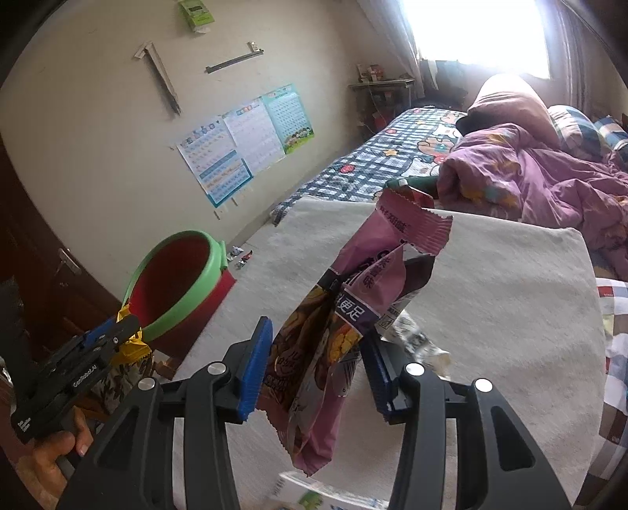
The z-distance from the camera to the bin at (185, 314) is 29.4 centimetres.
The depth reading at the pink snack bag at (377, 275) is 9.2 centimetres.
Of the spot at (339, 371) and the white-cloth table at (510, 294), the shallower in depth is the spot at (339, 371).
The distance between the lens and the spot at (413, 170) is 103.0 centimetres.
